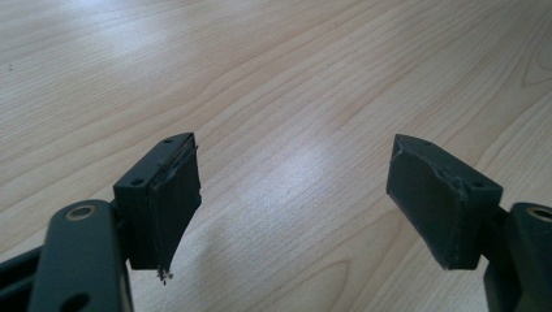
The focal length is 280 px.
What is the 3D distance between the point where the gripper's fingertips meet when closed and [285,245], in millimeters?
49

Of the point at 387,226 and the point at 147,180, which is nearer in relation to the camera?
the point at 147,180

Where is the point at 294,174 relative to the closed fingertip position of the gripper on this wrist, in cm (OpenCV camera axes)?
(0.5, 1.4, 3.9)

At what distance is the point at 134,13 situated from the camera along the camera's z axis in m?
0.20

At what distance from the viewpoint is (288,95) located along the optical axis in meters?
0.17

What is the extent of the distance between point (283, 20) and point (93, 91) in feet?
0.45

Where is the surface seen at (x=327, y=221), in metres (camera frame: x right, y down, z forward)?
(0.024, 0.031, 0.134)

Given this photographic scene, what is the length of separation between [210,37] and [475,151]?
18.3cm

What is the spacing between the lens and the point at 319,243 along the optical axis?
0.423 ft

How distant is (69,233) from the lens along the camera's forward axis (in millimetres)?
62

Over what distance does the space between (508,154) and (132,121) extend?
0.21 m

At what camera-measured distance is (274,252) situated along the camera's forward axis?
0.13m

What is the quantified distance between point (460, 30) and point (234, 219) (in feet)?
0.74

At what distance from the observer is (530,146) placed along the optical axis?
16.5 centimetres

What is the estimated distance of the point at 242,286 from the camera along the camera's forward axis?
0.387 ft

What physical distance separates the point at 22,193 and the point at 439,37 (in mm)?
279

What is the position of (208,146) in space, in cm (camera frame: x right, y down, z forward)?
(-3.6, -0.5, 15.2)

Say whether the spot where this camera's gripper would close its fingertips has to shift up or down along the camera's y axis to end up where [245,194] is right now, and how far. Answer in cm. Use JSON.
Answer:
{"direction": "down", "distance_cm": 2.3}

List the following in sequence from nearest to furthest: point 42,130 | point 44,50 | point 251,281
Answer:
1. point 251,281
2. point 42,130
3. point 44,50

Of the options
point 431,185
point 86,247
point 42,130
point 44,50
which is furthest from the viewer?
point 44,50

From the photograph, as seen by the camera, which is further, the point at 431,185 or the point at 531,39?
the point at 531,39

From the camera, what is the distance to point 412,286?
0.12 m

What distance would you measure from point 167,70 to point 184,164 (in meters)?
0.11

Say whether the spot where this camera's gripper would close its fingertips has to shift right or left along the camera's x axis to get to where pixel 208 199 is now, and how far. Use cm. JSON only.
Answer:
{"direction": "left", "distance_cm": 3.7}

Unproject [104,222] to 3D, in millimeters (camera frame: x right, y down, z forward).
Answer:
(-40, 16, 66)

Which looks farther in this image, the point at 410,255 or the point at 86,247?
the point at 410,255

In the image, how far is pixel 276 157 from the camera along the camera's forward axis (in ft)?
0.49
